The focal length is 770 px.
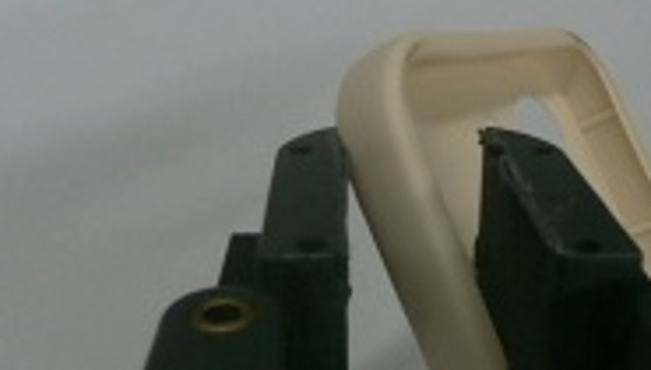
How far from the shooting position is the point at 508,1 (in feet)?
0.99

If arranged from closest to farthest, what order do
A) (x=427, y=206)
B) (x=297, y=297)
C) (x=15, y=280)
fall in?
(x=297, y=297) → (x=427, y=206) → (x=15, y=280)

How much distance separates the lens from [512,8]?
300 millimetres

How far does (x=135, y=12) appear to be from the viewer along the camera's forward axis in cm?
25.5

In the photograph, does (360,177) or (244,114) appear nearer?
(360,177)

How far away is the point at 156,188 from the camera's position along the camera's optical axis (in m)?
0.23

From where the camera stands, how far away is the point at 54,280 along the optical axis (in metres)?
0.21

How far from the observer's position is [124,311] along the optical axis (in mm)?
209

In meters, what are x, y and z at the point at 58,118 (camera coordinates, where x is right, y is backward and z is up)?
(-0.079, -0.229, 0.020)

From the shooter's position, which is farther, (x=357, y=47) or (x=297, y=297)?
(x=357, y=47)

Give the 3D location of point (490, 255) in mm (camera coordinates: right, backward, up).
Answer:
(21, -96, -9)

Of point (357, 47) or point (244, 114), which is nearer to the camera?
point (244, 114)

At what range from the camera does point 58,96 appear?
0.764ft

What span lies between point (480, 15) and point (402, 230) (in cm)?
21.2

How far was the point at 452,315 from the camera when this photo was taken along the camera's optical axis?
0.316ft

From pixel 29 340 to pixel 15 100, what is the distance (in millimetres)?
73

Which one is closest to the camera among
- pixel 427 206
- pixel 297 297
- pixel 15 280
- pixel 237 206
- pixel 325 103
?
pixel 297 297

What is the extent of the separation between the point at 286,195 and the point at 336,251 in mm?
16

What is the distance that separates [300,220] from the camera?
85mm

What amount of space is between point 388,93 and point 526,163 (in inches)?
0.90

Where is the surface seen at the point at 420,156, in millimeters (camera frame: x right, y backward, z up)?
(13, -104, 4)
